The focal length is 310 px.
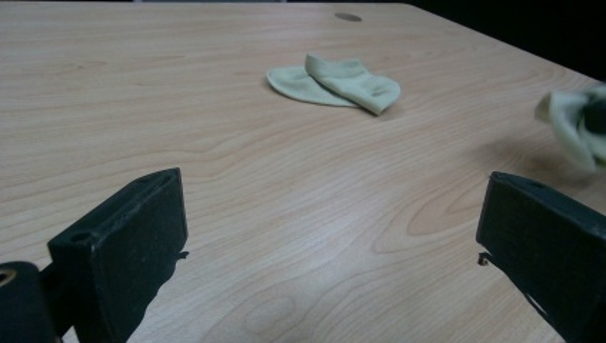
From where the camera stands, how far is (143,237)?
0.07 metres

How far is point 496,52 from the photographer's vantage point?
0.52m

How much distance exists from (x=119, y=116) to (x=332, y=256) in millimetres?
187

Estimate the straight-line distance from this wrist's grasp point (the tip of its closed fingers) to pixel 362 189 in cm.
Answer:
9.9

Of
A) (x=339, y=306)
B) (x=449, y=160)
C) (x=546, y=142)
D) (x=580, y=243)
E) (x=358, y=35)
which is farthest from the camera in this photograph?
(x=358, y=35)

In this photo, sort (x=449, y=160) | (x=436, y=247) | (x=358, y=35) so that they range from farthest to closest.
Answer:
(x=358, y=35) → (x=449, y=160) → (x=436, y=247)

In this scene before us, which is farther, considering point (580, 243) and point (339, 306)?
point (339, 306)

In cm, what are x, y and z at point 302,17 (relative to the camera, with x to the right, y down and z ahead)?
(-0.2, -25.1, 50.3)

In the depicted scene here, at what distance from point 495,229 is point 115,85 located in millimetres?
292

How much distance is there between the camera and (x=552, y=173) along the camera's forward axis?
0.26 m

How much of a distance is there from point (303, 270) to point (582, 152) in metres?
0.21

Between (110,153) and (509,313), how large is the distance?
246 millimetres

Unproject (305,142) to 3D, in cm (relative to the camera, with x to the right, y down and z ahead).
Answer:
(0.1, -2.3, 24.0)

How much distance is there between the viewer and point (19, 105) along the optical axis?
0.22 m

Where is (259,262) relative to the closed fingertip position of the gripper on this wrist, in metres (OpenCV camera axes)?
(-0.032, 0.038, 0.042)

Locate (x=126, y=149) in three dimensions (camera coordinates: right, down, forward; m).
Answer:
(-0.117, -0.015, 0.204)

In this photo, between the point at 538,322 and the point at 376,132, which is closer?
the point at 538,322

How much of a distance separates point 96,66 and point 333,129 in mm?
225

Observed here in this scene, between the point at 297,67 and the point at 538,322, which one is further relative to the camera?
the point at 297,67

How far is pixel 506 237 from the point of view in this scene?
8.1cm

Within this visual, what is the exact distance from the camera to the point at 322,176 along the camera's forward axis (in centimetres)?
21.2

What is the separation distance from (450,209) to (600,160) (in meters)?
0.11

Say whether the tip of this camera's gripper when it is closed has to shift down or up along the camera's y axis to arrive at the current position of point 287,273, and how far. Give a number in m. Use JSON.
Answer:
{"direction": "down", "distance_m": 0.043}

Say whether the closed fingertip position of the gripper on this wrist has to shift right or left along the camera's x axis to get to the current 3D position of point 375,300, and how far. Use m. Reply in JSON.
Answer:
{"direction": "right", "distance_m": 0.025}

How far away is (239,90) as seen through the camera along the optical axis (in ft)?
0.94

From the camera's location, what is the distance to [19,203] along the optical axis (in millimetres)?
161

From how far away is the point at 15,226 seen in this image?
0.15 meters
